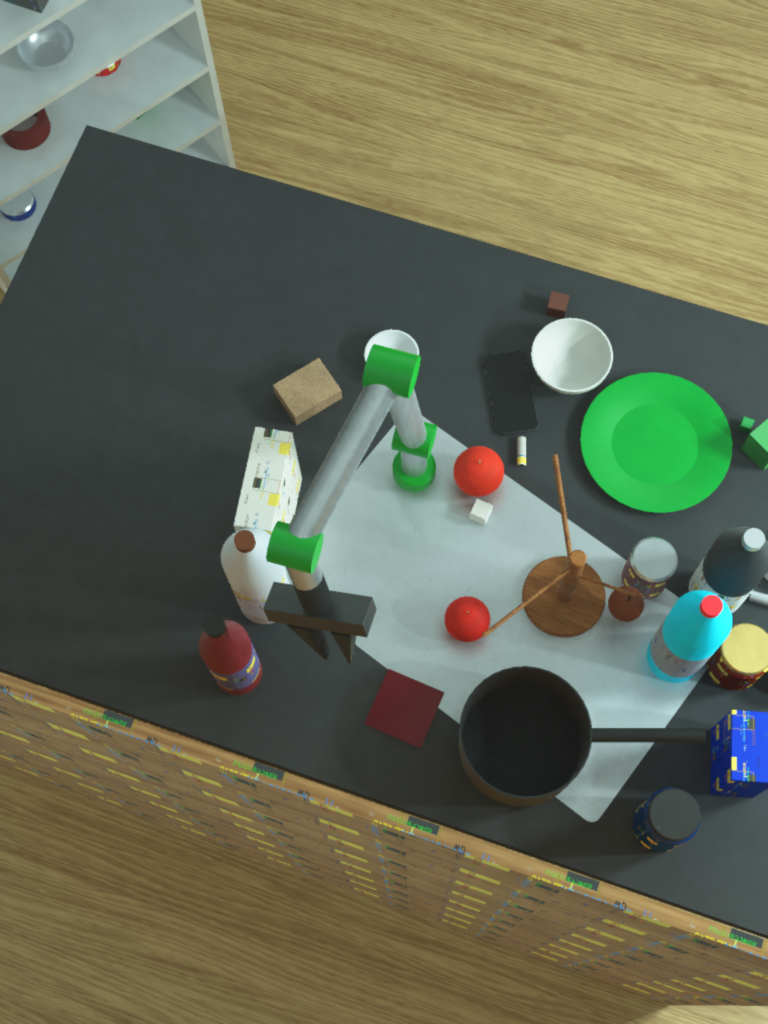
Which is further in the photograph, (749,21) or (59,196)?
(749,21)

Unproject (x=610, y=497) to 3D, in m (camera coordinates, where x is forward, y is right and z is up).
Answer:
(2.385, 0.379, 0.024)

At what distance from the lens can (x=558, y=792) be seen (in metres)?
2.16

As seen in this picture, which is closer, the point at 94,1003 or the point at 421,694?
the point at 421,694

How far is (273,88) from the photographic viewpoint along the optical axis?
372.2 cm

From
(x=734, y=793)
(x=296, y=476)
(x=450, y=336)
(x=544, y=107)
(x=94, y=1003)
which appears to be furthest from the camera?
(x=544, y=107)

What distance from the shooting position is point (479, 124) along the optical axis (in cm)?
367.4

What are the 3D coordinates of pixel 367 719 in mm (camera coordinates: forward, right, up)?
(2268, -26, -330)

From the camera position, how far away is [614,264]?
139.17 inches

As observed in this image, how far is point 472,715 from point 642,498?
1.516 feet

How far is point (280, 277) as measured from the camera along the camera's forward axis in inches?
99.67

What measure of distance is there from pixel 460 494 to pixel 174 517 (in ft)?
1.58

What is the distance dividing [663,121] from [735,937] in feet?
8.43

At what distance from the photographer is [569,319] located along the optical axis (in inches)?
95.74

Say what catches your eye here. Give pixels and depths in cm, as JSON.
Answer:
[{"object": "pot", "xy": [536, 735], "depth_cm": 225.3}, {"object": "battery", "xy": [521, 451], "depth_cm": 240.0}]

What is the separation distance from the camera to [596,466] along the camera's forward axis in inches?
94.01

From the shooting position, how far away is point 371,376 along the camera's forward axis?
1761mm

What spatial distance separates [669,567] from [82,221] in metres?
1.22
